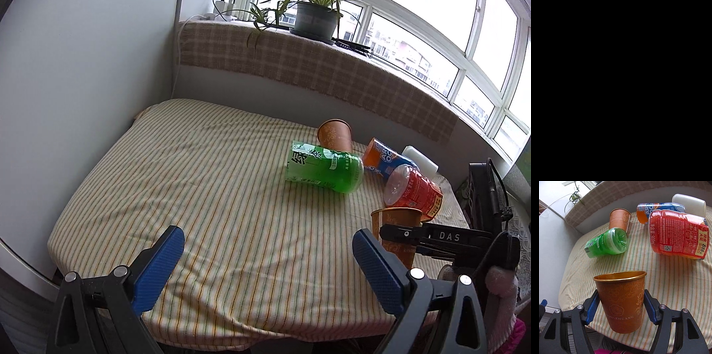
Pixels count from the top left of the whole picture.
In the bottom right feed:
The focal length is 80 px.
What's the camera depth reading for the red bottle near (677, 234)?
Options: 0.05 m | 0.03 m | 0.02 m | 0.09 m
0.09 m
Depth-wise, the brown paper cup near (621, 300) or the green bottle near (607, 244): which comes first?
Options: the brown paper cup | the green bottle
the brown paper cup
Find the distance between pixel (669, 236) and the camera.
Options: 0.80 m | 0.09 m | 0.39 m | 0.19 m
0.09 m
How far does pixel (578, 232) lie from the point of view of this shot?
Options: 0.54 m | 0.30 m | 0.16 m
0.54 m
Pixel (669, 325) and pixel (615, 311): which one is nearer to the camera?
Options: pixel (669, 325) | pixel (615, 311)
pixel (669, 325)
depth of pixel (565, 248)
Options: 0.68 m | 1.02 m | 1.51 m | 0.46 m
0.46 m
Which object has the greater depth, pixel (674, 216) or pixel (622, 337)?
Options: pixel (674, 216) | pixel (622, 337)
pixel (622, 337)
